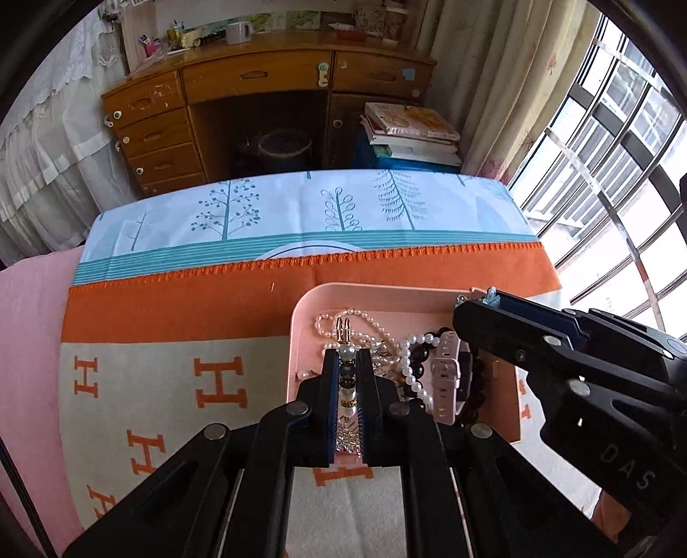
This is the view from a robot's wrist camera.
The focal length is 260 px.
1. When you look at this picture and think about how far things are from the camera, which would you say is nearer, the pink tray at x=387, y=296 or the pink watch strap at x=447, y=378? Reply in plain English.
Looks like the pink watch strap.
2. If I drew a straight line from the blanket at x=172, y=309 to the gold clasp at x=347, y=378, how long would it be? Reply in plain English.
Close to 19.1 cm.
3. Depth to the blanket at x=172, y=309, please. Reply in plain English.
The blanket at x=172, y=309 sits about 21.4 cm away.
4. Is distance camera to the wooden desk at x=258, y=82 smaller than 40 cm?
no
